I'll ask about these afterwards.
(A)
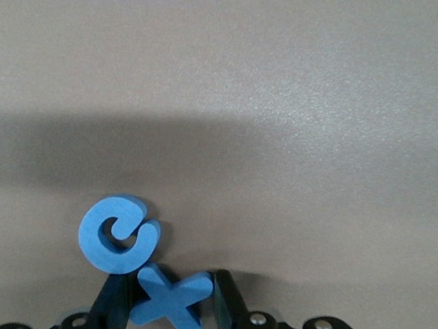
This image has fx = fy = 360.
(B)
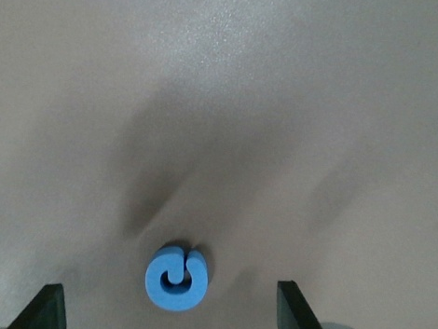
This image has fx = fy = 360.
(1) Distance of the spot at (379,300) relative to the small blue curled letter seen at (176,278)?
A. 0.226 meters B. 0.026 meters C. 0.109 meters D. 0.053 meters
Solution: C
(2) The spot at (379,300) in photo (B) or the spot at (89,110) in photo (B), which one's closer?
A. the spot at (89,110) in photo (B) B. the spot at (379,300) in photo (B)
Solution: A
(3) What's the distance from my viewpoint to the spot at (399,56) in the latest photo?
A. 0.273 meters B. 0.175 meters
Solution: B
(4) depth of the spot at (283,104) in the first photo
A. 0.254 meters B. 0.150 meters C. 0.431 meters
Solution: B
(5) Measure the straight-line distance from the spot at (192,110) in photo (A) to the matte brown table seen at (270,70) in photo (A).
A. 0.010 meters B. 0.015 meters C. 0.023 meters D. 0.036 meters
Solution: D
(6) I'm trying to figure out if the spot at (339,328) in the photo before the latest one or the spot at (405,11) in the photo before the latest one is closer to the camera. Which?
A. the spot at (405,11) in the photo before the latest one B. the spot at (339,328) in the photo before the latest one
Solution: B
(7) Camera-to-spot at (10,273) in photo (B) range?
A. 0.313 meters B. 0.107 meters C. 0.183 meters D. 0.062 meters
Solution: C
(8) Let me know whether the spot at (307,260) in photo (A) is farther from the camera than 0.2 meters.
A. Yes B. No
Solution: B
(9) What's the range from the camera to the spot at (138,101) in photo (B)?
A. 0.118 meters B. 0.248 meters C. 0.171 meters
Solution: C
